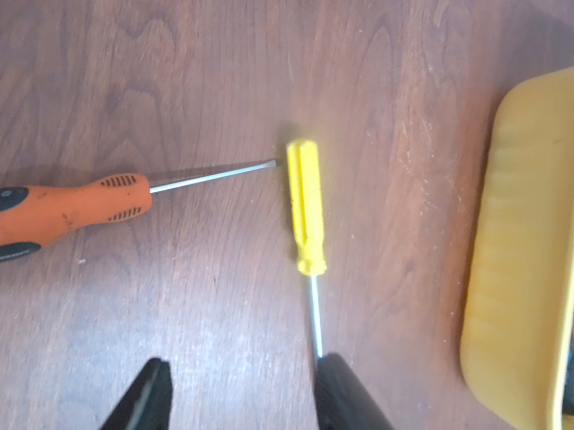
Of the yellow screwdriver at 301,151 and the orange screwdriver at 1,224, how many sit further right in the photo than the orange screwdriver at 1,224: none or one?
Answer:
one
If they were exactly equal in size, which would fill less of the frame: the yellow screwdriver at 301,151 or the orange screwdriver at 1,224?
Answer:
the yellow screwdriver
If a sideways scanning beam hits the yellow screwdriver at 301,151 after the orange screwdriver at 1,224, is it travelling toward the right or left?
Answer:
right
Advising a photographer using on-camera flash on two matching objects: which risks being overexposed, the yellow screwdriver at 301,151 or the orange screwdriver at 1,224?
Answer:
the orange screwdriver
